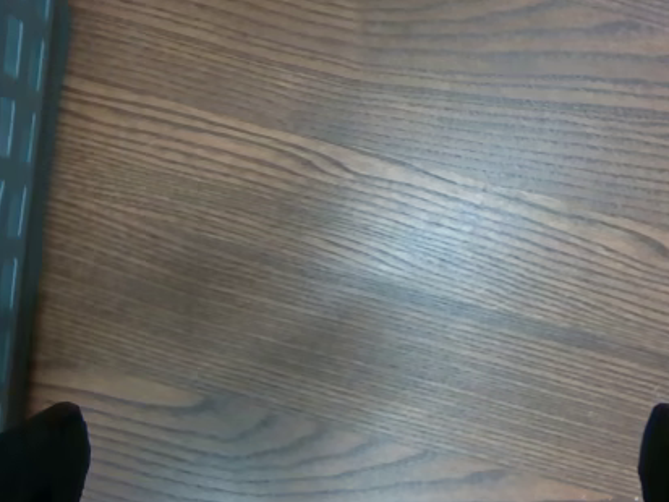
the spot at (36, 381) depth estimate ... 313 mm
the spot at (342, 378) depth value ... 312 mm
depth of the spot at (582, 352) ... 311 mm
dist the spot at (130, 423) to the spot at (63, 15) ... 239 mm
distance between the spot at (582, 352) and the spot at (606, 31) ... 196 mm
the spot at (63, 15) camera distance ... 304 mm
the spot at (36, 381) to the spot at (321, 159) dist ... 211 mm
the spot at (130, 423) depth ... 312 mm
